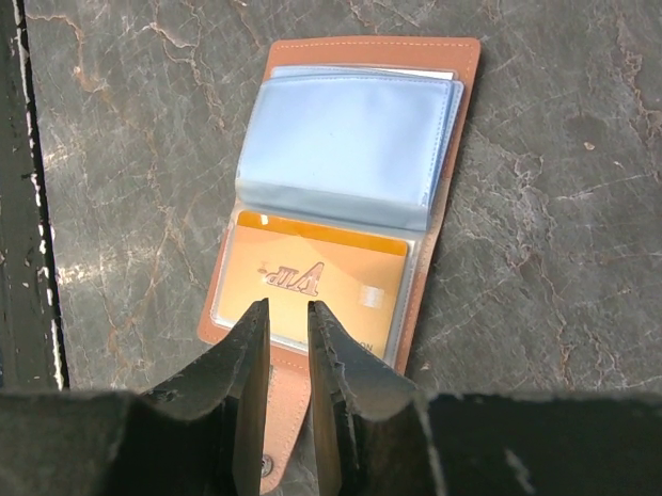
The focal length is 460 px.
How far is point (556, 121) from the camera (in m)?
0.18
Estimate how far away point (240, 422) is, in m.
0.07
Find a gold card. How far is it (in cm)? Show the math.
Position in the image: (299, 261)
Edge pixels: (297, 348), (320, 225)
Size in pixels = √((320 − 297)² + (348 − 225)²) = 125 px
Physical size ≈ 5.7 cm
Depth = focal length × physical size / size in pixels = 460 × 5.7 / 125 = 21.0 cm
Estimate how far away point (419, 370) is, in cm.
20.0
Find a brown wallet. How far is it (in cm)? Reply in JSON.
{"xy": [437, 53], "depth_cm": 19.6}
